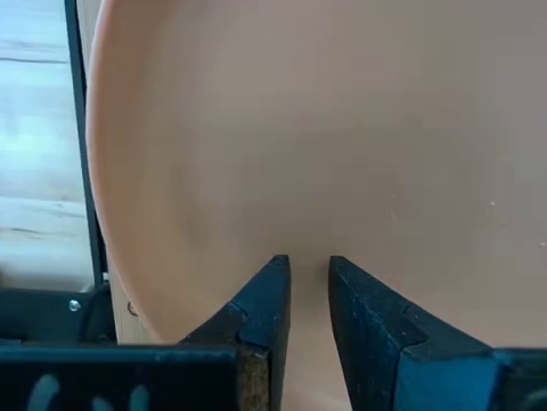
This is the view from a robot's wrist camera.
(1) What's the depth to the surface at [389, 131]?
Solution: 105 millimetres.
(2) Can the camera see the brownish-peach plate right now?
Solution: Yes.
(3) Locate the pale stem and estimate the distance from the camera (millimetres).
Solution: Not in this picture.
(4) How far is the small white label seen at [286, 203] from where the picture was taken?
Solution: Not in frame.
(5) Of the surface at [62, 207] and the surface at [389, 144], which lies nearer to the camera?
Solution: The surface at [389, 144].
